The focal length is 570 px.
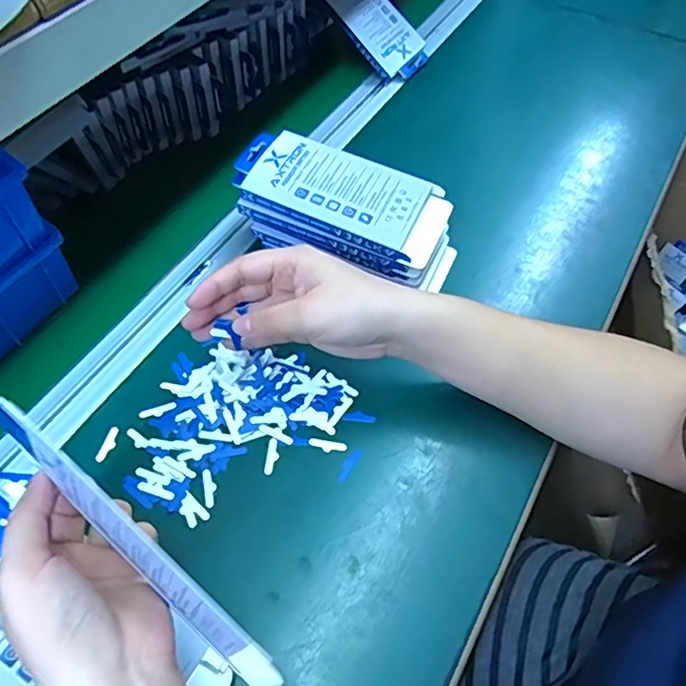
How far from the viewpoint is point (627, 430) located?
37.3cm

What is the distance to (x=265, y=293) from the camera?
391mm

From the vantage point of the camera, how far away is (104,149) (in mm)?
517

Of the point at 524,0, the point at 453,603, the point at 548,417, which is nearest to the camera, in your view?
the point at 453,603

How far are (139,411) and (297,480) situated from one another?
0.128m

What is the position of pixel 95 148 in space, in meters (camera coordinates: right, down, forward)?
(-0.220, -0.174, 0.510)

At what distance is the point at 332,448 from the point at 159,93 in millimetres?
373

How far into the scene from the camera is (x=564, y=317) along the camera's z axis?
0.481 meters

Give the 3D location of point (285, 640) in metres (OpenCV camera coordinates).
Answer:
(-0.034, 0.177, 0.339)

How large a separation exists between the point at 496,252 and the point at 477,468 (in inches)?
7.88

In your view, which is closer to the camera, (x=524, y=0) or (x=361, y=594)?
(x=361, y=594)

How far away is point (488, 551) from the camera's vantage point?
36.7 cm

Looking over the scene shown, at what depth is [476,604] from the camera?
1.142 feet

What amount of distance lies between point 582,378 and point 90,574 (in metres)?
0.312

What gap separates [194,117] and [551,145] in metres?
0.364

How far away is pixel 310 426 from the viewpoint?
41.3cm

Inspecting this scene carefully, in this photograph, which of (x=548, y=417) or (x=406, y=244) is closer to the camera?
(x=548, y=417)

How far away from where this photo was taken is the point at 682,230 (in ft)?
3.587

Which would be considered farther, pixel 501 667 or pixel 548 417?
pixel 501 667

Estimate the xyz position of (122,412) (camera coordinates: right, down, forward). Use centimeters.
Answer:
(-16.1, 5.1, 41.9)

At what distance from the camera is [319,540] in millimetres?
372

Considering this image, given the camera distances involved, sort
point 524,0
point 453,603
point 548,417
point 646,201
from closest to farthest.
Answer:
point 453,603
point 548,417
point 646,201
point 524,0

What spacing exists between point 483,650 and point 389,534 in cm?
16.0
